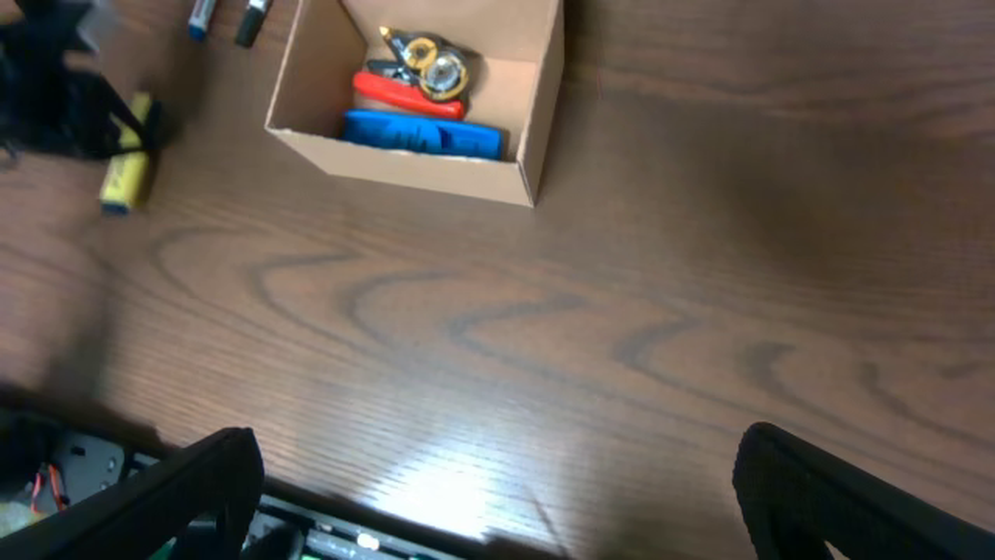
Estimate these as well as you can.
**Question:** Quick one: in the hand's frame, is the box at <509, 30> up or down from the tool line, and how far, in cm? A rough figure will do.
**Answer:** up 8 cm

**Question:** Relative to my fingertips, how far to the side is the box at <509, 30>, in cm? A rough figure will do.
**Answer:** right 1 cm

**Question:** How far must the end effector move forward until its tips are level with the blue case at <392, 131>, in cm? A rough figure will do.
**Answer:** 36 cm

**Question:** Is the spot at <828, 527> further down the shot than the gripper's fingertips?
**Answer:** yes

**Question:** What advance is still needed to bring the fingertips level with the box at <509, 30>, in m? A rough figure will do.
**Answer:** 0.38 m

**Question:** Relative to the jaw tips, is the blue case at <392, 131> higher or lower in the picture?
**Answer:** higher

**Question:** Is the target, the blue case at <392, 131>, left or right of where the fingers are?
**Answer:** left

